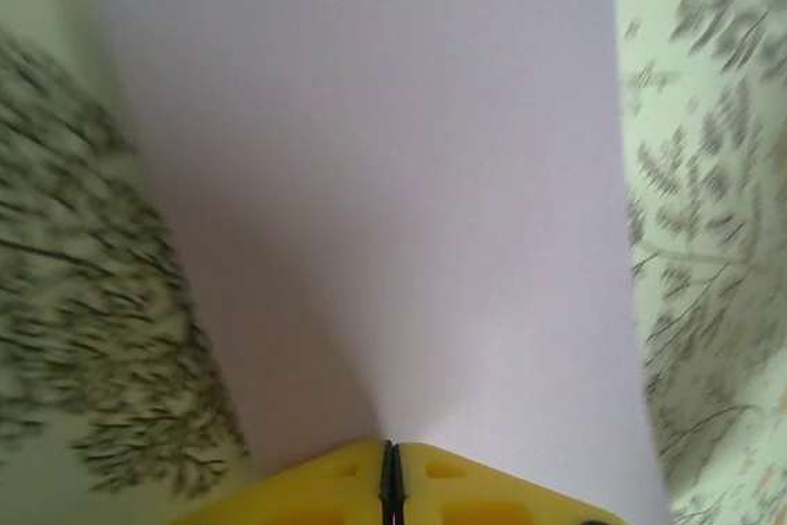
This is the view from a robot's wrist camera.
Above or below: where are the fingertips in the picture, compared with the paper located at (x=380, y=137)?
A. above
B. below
B
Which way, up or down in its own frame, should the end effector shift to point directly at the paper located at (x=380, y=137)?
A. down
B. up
B
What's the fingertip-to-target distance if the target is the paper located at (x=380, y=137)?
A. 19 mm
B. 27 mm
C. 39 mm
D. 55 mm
D
